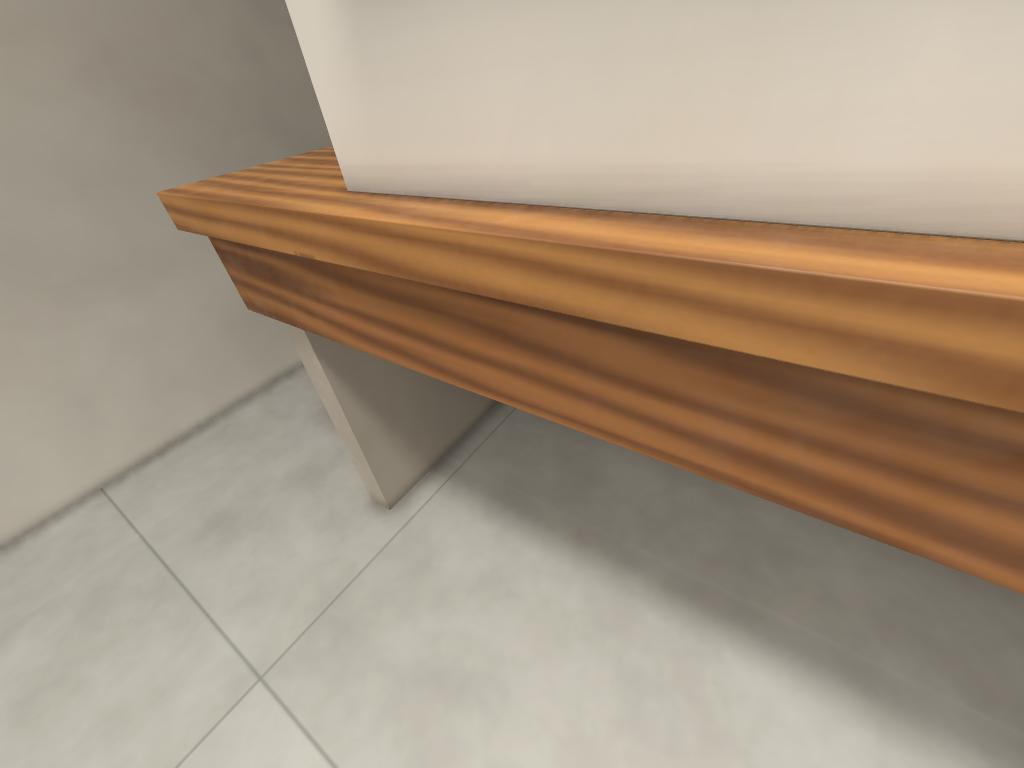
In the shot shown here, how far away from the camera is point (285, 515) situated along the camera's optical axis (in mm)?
1104

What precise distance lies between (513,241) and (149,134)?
53.91 inches

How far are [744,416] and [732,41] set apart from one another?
243 millimetres

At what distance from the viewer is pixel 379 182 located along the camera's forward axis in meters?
0.482

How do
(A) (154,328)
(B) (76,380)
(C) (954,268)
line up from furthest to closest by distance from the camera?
(A) (154,328)
(B) (76,380)
(C) (954,268)

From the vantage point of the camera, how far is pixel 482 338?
0.454 metres

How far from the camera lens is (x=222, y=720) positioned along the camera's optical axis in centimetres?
75.9

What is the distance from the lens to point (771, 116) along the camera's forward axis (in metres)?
0.259

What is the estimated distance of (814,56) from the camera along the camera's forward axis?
235 mm

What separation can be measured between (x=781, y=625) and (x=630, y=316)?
78.4 centimetres

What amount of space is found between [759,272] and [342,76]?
0.434 meters

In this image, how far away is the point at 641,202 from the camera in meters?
0.331

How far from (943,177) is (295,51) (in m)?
1.740

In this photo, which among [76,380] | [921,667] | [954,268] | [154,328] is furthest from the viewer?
[154,328]

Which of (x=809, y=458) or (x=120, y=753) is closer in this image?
(x=809, y=458)

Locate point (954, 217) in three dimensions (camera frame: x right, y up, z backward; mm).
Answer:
(247, 93, -239)

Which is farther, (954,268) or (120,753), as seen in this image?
(120,753)

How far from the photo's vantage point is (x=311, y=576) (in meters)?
0.960

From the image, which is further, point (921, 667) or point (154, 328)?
point (154, 328)

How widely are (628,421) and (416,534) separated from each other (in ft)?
2.524

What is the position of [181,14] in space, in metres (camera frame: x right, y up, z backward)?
(-0.867, 0.969, -1.124)

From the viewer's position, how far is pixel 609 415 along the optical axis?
16.17 inches

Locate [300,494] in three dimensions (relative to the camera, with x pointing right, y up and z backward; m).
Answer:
(-0.570, -0.298, -1.154)
